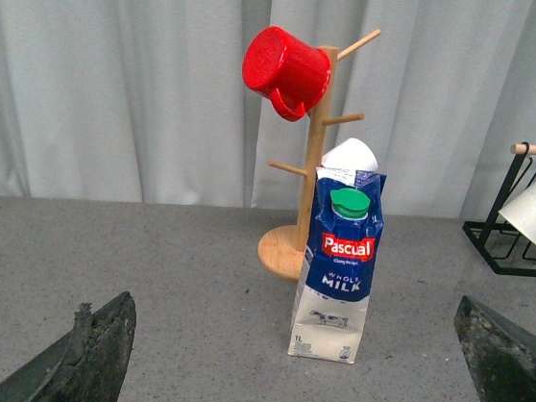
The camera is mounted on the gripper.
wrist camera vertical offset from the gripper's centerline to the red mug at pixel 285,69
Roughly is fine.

2 centimeters up

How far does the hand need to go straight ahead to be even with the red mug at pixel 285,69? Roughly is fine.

33 centimeters

